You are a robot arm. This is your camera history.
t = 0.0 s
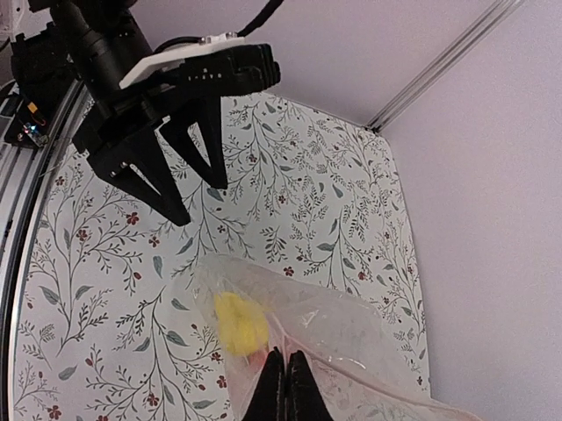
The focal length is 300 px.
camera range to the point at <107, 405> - 26.4 cm
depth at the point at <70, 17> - 14.4 cm
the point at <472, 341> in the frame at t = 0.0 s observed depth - 45.2 cm
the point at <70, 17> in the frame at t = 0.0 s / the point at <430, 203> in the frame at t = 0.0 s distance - 68.8 cm
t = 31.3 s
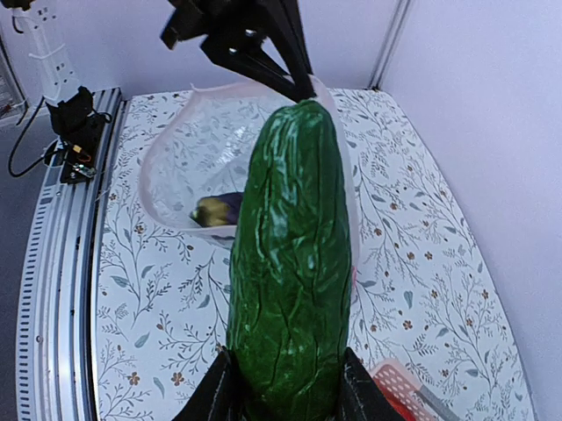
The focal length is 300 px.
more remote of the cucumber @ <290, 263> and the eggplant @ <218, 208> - the eggplant
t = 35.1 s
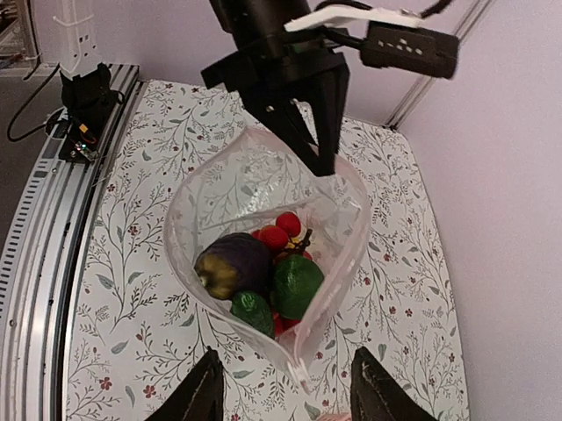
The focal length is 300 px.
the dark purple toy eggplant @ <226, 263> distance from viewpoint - 24.6 cm
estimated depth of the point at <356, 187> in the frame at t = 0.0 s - 62.6 cm
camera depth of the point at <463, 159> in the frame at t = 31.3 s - 56.1 cm
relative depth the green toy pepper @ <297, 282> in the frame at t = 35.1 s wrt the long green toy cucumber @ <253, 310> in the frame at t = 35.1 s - 8.0 cm
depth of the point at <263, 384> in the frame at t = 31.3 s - 7.5 cm
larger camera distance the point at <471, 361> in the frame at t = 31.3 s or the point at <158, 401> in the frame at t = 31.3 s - the point at <471, 361> in the frame at t = 31.3 s
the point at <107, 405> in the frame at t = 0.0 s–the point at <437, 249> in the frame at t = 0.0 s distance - 64.5 cm
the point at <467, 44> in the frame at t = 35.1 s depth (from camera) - 55.8 cm
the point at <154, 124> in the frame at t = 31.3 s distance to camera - 59.7 cm
